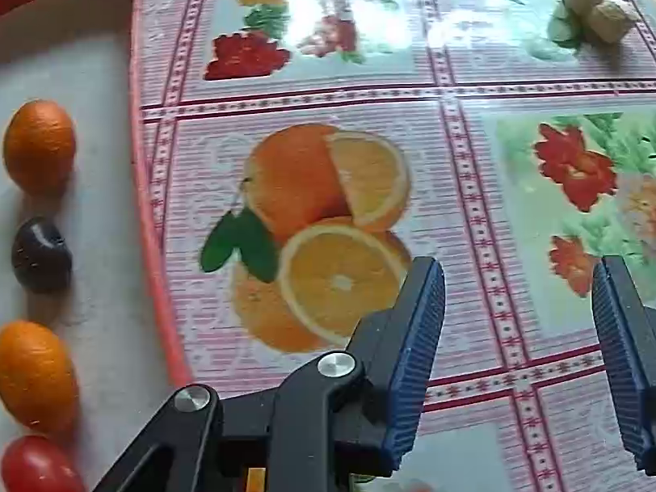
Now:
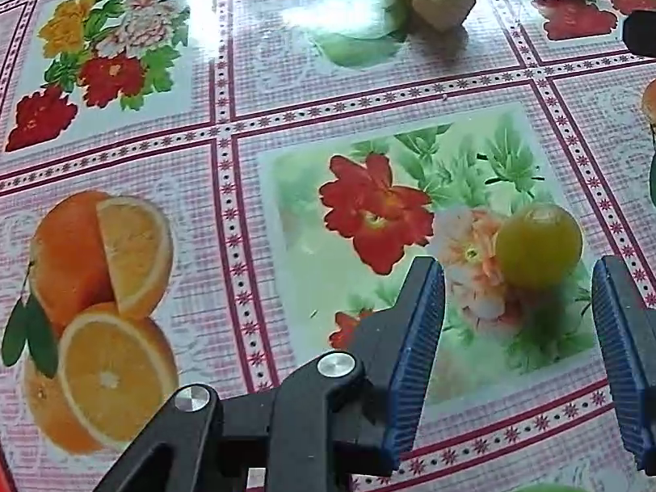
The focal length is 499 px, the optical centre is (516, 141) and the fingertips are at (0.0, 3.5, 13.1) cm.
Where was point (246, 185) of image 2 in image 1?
[473, 135]
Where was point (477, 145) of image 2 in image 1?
[641, 130]
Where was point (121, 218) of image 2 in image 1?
[355, 149]
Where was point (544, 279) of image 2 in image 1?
out of view
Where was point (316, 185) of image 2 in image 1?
[530, 143]
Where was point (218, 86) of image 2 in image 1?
[436, 57]
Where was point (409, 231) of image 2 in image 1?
[601, 184]
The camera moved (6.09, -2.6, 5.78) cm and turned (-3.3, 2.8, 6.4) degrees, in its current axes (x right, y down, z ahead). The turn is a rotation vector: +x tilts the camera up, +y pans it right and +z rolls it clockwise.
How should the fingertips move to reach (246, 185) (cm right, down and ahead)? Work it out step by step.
Same point in image 1: (473, 135)
Lens distortion: too large to triangulate
Depth ≈ 14.7 cm
Right of the camera ≈ -8.9 cm
Down from the camera ≈ 1.5 cm
From the fingertips = (right, down, depth) - fingertips = (-8.9, 1.5, 14.7) - (0.0, 3.5, 13.1) = (-8.9, -2.0, 1.6) cm
If I closed now, would that point be between the fingertips? no
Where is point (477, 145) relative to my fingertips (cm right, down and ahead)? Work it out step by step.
Same point in image 1: (641, 130)
Lens distortion: small
Without the rotation = (641, 130) rotated by (3.3, -2.8, -6.4) degrees = (612, 89)
Shift in x = 612 - 477 = 135 px
Pixels from centre = 612 - 516 = 96 px
Depth = (focal length × move right - pixels from centre × move ahead) / shift = (499 × 6.09 - 96 × 5.78) / 135 = (3038.91 - 554.88) / 135 = 2484.03 / 135 = 18.4 cm
Right of the camera = (x - centre x) × depth / focal length = (477 - 516) × 18.4 / 499 = -1.4 cm
Down from the camera = (y - centre y) × depth / focal length = (145 - 141) × 18.4 / 499 = 0.1 cm
From the fingertips = (right, down, depth) - fingertips = (-1.4, 0.1, 18.4) - (0.0, 3.5, 13.1) = (-1.4, -3.4, 5.3) cm
If I closed now, would that point be between the fingertips? no
